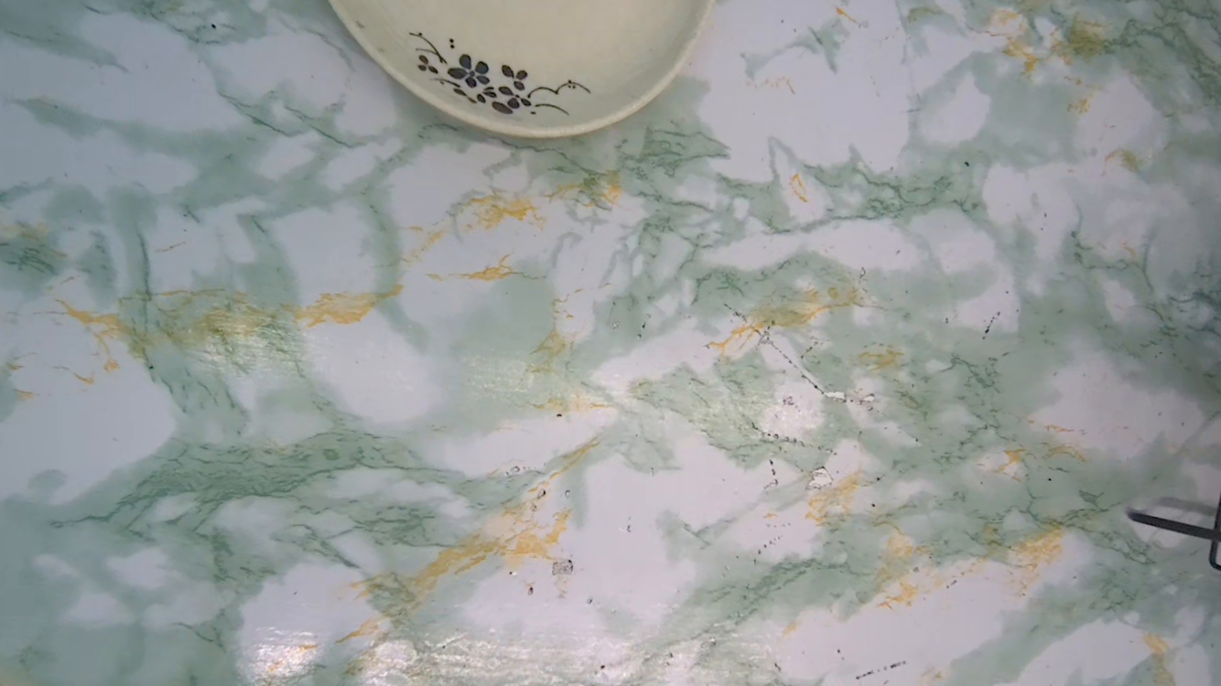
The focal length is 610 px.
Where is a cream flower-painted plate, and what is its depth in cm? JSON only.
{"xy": [518, 7], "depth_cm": 23.0}
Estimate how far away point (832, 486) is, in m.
0.28
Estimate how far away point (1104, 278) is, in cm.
31.2
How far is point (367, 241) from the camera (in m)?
0.23
